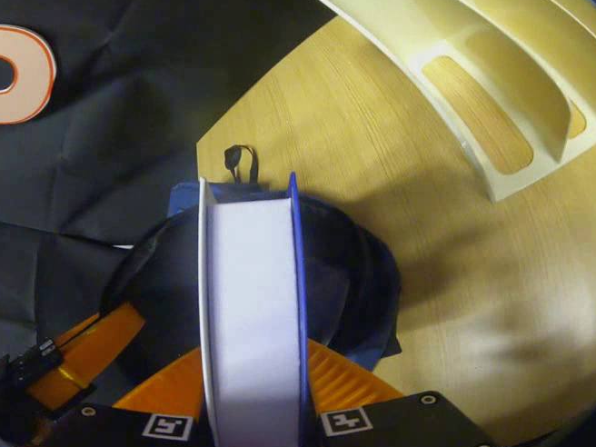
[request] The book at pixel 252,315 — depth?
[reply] 4.4 in
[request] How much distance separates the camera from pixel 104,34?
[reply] 11.1 in
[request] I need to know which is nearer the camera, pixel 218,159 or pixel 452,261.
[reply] Pixel 452,261
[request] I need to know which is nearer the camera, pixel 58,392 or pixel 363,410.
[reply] Pixel 363,410
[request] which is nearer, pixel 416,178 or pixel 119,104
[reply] Pixel 416,178
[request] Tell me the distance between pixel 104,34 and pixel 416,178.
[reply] 19.8 in
